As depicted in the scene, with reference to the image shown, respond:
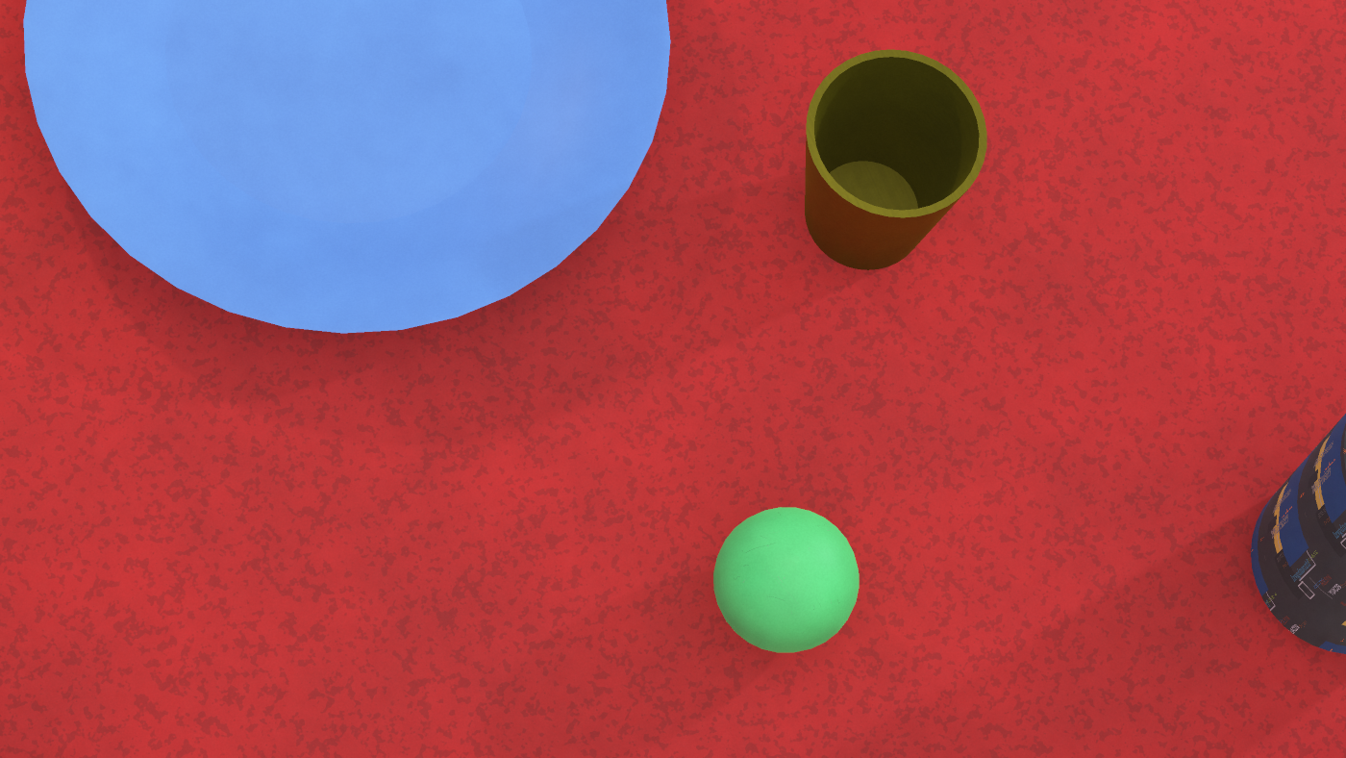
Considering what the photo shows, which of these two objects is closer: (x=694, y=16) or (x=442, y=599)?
(x=442, y=599)

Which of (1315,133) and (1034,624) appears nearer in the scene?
(1034,624)

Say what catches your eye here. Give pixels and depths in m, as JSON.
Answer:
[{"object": "cup", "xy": [887, 155], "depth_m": 1.292}]

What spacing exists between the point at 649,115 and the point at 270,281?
0.158 m

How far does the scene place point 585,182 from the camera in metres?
1.268

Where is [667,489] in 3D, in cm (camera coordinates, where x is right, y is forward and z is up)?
(-0.2, 125.0, -4.1)

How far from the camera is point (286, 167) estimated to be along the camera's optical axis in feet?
4.179

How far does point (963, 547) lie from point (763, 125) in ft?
0.609

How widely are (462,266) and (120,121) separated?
0.467ft

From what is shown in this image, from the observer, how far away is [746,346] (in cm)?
127.2

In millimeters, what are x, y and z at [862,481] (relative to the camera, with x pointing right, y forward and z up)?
(72, 1258, -39)

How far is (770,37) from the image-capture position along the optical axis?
4.321 feet

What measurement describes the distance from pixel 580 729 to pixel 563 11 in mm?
285

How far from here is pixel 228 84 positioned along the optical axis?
1283 mm

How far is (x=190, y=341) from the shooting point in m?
1.251

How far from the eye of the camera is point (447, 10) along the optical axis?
4.274 feet

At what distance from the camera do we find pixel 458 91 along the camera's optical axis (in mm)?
1291
